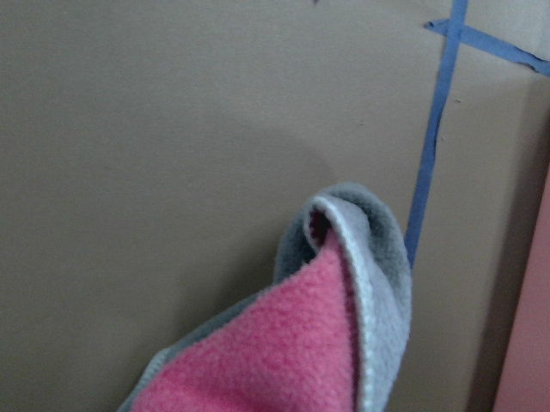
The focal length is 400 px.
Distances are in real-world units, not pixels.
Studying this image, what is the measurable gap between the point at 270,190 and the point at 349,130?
53 millimetres

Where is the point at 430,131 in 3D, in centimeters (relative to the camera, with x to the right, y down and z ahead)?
(8.7, -4.1, 22.3)

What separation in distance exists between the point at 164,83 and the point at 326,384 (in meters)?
0.141

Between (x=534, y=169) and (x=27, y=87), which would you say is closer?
(x=27, y=87)

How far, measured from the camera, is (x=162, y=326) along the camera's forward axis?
0.188 meters

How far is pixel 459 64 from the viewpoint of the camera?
22.6 centimetres

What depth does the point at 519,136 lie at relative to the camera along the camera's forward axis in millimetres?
243

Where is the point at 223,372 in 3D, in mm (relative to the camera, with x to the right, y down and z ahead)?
(-16, 50, 118)

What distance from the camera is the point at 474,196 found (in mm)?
237

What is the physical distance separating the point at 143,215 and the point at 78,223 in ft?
0.089

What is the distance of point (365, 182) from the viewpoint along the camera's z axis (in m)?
0.214

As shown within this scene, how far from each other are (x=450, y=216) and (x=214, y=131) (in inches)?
5.71

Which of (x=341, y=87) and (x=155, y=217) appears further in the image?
(x=341, y=87)

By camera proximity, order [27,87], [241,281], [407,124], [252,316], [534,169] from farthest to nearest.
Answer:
[534,169], [407,124], [241,281], [27,87], [252,316]

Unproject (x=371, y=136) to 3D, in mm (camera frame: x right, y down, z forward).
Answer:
(51, -37, 213)

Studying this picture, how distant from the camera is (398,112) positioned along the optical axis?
0.709 feet

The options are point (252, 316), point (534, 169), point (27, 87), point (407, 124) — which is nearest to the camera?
point (252, 316)

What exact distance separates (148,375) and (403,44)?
211 millimetres

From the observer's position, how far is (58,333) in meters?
0.175

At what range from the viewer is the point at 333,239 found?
137 mm

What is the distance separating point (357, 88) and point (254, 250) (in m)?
0.099

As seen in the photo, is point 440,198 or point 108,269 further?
point 440,198

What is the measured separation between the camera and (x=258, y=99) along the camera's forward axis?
192 millimetres
